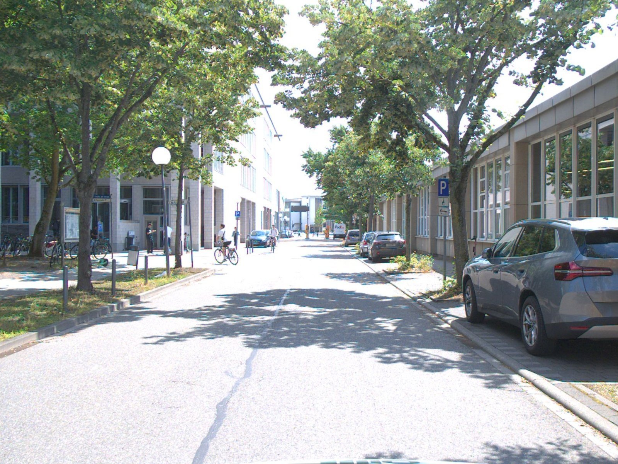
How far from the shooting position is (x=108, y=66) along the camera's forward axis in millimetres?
13053

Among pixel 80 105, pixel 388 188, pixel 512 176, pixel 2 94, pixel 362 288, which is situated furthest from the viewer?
pixel 388 188

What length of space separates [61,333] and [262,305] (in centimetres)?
430

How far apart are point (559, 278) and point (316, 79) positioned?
342 inches

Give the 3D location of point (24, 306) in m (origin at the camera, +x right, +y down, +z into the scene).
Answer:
(-5.32, 1.32, 11.94)

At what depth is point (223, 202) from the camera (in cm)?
5406

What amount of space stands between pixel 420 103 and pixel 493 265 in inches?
254

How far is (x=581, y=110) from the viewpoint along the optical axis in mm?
14633

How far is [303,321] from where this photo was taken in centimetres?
1091

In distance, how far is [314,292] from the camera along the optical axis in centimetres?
1575

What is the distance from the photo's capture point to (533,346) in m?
7.63

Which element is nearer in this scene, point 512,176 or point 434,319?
point 434,319

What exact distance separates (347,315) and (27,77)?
7.99 m

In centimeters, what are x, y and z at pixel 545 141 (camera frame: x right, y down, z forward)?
(715, -259, 1852)

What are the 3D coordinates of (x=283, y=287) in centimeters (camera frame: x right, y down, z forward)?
(-71, 146, 1739)

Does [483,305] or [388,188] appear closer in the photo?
[483,305]

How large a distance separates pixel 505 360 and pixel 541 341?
1.67ft

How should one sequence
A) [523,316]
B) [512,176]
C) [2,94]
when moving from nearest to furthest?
[523,316]
[2,94]
[512,176]

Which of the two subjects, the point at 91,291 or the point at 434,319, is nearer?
the point at 434,319

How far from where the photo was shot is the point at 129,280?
18.3 metres

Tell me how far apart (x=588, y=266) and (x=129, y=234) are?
4199 cm

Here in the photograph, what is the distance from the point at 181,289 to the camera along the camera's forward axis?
17.3 meters

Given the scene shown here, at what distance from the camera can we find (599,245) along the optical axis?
702 cm
